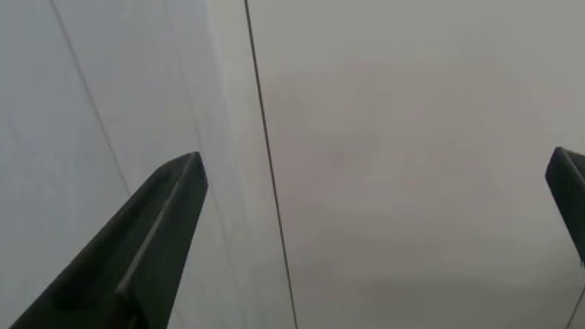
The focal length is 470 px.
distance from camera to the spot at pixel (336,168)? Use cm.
approximately 47.0 centimeters

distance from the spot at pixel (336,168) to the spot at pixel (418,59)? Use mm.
approximately 137 millimeters

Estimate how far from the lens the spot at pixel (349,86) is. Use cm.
approximately 41.5 centimeters

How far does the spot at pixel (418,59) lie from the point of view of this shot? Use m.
approximately 0.395 meters

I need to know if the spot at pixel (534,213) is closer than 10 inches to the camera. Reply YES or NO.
NO

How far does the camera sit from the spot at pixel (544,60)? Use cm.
approximately 38.6 centimeters

